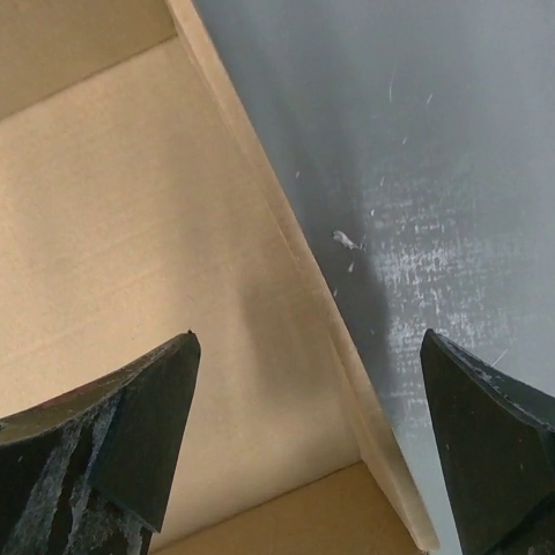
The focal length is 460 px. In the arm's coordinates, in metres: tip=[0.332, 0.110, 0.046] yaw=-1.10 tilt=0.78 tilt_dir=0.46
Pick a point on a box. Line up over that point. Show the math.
Box: pixel (121, 220)
Where the gripper would land: (310, 325)
Offset right in the picture ≈ -0.071 m
Offset up in the picture ≈ 0.041 m
Picture right, in the arm's axes = (cos(yaw), sin(yaw)) = (cos(-1.10), sin(-1.10)) = (0.454, -0.891)
Picture up, in the arm's axes = (-sin(yaw), cos(yaw)) = (0.891, 0.454)
Move = offset right × picture right + offset up × picture up = -0.071 × (0.454, -0.891) + 0.041 × (0.891, 0.454) = (0.004, 0.082) m
New position = tip + move = (0.332, 0.110) + (0.004, 0.082) = (0.336, 0.192) m
Length of the move = √(0.004² + 0.082²) = 0.082 m
Lined up before moving (within 0.02 m)? 0.082 ≥ 0.02, so no
